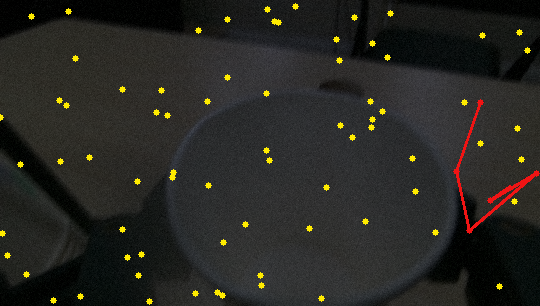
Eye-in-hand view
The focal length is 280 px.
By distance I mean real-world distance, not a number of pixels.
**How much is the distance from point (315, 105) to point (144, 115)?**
It comes to 23.5 cm.

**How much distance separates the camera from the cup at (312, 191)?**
Around 10.5 cm.

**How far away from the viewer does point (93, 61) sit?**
Depth: 37.1 cm.

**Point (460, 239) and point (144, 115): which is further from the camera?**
Point (144, 115) is the farther one.

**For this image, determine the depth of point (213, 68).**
Around 34.7 cm.

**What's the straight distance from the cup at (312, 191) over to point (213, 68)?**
They're about 28.4 cm apart.

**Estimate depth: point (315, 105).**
I'd say 8.9 cm.

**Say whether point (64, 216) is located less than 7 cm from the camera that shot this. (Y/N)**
N

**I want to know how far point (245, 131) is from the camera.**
The camera is 9.0 cm from point (245, 131).

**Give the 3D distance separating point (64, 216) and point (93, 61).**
Best guess: 32.8 cm.

